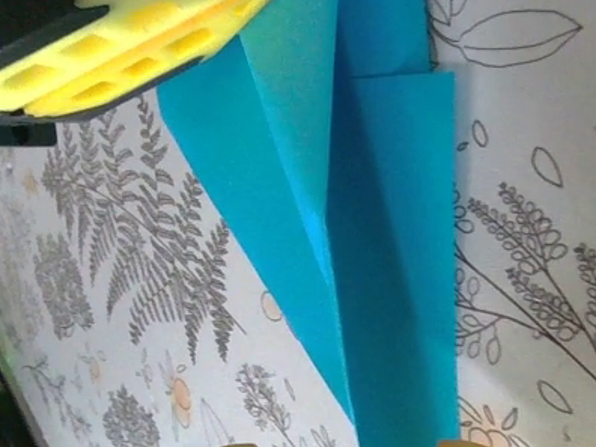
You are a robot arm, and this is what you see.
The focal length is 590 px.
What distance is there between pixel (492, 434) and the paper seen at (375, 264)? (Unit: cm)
3.7 cm

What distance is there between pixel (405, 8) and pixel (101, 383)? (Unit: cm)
21.5 cm

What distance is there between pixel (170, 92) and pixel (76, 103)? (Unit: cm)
3.7 cm

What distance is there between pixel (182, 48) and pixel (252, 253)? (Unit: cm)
5.1 cm

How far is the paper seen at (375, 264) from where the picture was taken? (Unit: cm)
11.0 cm

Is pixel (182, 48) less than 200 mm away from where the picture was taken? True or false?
true

